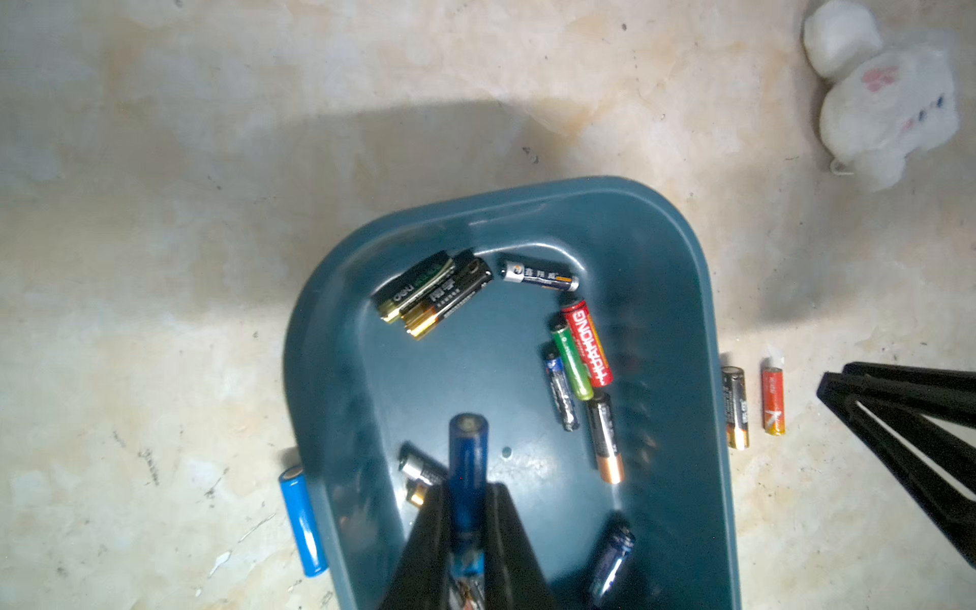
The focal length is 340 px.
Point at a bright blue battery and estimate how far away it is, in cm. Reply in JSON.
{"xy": [301, 519], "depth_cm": 16.0}
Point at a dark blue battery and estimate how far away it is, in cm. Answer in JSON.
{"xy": [468, 458], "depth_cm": 8.3}
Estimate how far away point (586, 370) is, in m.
0.191
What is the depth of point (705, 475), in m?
0.153
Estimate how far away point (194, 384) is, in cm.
15.7
